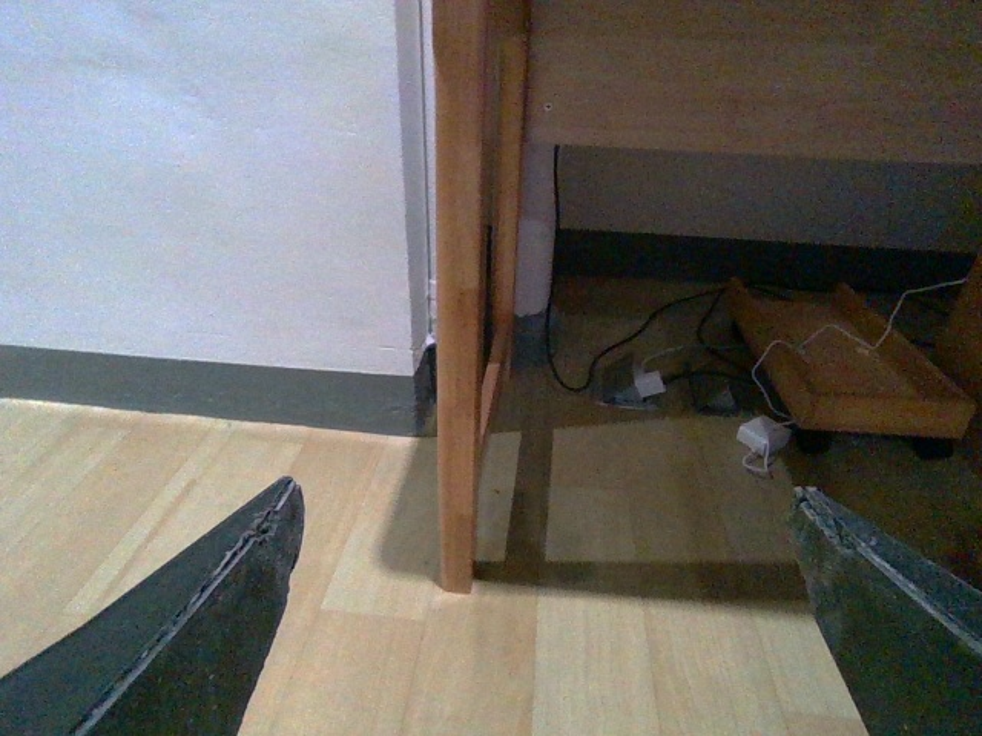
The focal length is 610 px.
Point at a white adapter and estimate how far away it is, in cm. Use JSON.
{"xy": [764, 437], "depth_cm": 91.8}
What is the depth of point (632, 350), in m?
1.179
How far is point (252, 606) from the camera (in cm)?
8.3
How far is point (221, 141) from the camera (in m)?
0.735
